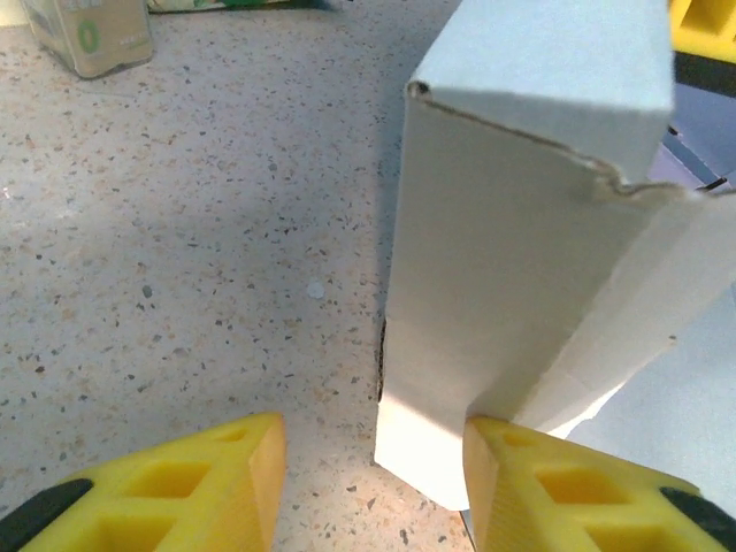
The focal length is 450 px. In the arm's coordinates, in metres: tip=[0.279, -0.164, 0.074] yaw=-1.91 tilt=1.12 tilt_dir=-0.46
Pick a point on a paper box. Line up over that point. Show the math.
Paper box: pixel (547, 273)
Where the gripper would land: (324, 495)
Offset right in the image ~ 0.010 m
Offset up in the image ~ 0.008 m
Image right, in the arm's axes = (cos(yaw), sin(yaw)) = (cos(-1.91), sin(-1.91)) = (-0.333, -0.943)
Image up, in the arm's axes = (-sin(yaw), cos(yaw)) = (0.943, -0.333)
Move = offset right * image right + offset up * image up = 0.010 * (-0.333, -0.943) + 0.008 * (0.943, -0.333) = (0.004, -0.012) m
New position = tip + move = (0.279, -0.164) + (0.004, -0.012) = (0.283, -0.176) m
Distance to move = sqrt(0.004**2 + (-0.012)**2) = 0.013 m
Lined up before moving (within 0.02 m)? 0.013 < 0.02, so yes
